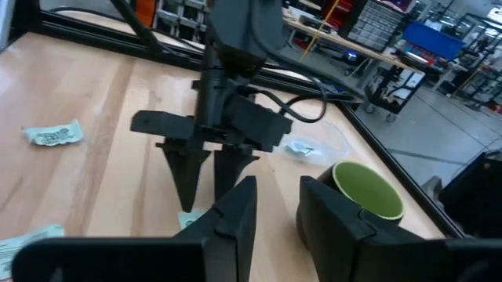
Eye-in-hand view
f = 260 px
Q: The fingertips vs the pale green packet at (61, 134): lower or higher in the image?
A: Lower.
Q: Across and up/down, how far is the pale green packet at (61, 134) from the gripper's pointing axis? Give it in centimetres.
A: Left 24 centimetres, then down 4 centimetres.
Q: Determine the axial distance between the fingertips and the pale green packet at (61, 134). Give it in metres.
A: 0.20 metres.
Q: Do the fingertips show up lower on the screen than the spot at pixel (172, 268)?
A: No.
